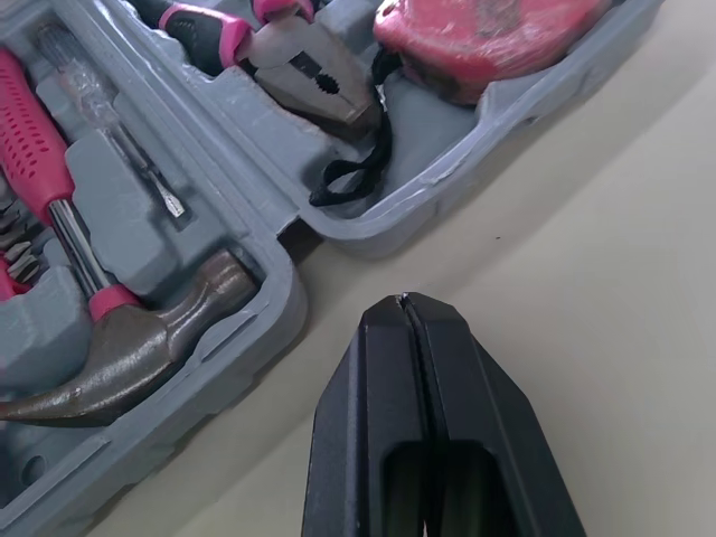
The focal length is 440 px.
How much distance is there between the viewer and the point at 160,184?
13.5 cm

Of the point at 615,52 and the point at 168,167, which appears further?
the point at 168,167

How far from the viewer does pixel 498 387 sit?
6.6 cm

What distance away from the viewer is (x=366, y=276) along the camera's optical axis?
0.387 ft

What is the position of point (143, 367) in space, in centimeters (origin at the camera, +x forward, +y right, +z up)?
(10.5, -5.2, -2.4)

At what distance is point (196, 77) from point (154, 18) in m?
0.048

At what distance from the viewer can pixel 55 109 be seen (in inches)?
6.53

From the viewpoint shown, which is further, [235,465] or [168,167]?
[168,167]

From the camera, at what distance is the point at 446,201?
0.363ft

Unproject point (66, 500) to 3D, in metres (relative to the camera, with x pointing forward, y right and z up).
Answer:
(0.096, -0.065, -0.052)

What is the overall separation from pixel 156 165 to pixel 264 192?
4.5 cm

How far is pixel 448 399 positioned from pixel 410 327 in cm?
1.8

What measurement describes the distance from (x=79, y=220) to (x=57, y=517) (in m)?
0.083

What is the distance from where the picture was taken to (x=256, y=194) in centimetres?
11.8

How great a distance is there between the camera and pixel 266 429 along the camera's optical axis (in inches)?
4.27

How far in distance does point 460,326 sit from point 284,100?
3.68 inches

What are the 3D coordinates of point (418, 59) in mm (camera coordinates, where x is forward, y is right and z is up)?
(123, 16, 59)

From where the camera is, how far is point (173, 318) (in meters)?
0.110

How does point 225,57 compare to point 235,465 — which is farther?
point 225,57

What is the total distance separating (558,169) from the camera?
11.6 cm

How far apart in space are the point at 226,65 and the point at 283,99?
0.029 m
